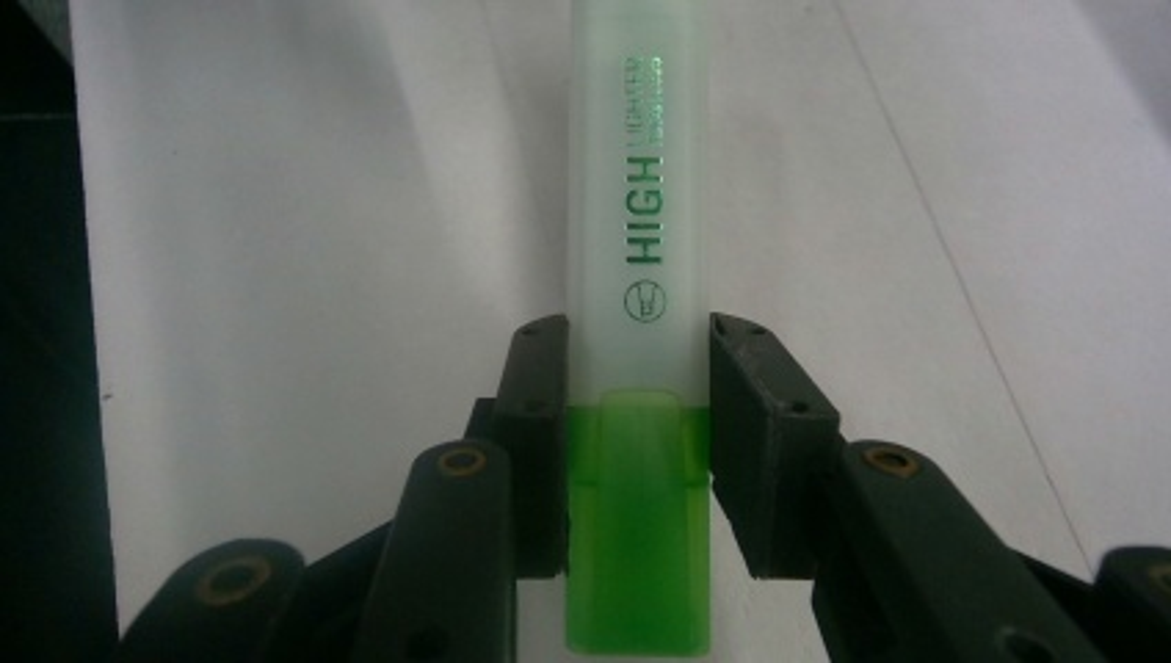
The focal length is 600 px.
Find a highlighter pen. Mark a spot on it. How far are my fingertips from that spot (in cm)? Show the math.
Where the fingertips would meet: pixel (632, 366), depth ≈ 11.2 cm
Highlighter pen: pixel (636, 587), depth ≈ 8.0 cm
Forward = object depth - fingertip depth = 8.0 - 11.2 = -3.2 cm
Right of the fingertips ≈ -0.2 cm
Down from the fingertips ≈ 2.8 cm
Distance = √(forward² + right² + down²) = √((-3.2)² + (-0.2)² + 2.8²) = 4.3 cm
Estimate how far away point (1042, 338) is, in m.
0.14
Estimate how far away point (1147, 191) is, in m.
0.15
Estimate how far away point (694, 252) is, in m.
0.09
